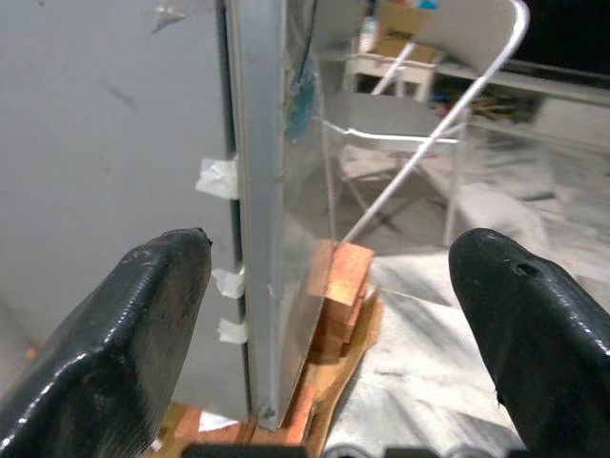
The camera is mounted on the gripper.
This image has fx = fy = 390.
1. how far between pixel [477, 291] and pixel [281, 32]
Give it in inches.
9.2 in
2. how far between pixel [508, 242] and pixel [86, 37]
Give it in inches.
11.7 in
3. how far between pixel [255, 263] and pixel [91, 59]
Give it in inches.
8.5 in
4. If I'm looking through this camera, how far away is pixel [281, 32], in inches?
10.3 in
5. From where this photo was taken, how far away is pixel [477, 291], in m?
0.089 m
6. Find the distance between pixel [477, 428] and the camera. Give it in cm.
84.5 cm
